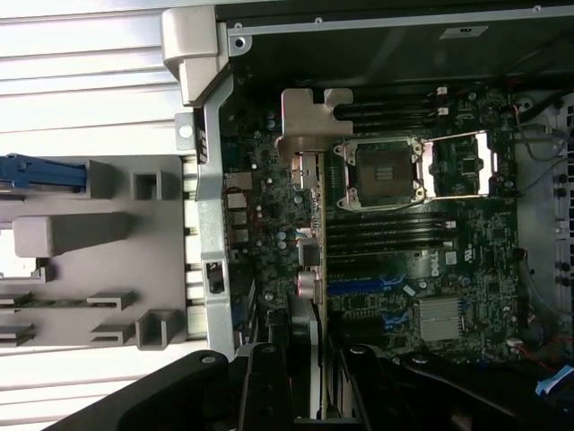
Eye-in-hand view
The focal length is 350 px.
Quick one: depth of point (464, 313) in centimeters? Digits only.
38
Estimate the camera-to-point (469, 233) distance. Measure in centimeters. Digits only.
38
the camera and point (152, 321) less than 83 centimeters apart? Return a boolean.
true
